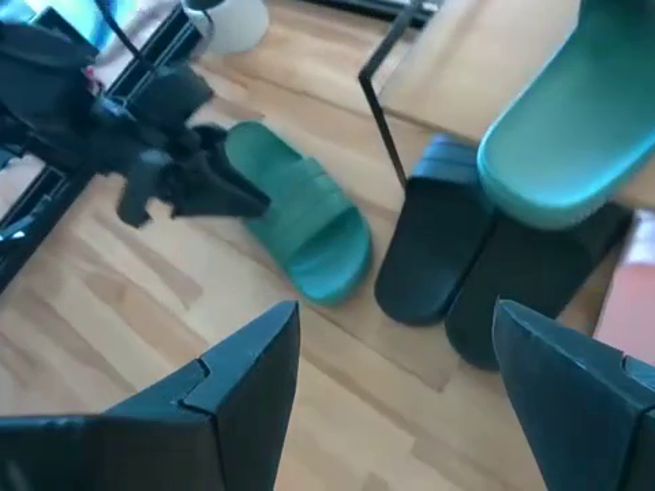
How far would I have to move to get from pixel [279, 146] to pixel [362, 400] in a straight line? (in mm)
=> 291
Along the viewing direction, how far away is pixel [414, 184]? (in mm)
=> 420
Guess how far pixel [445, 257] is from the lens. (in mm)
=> 400
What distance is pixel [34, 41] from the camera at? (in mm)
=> 329
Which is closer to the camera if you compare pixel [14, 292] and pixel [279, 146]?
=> pixel [279, 146]
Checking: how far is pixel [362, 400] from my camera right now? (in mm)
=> 410
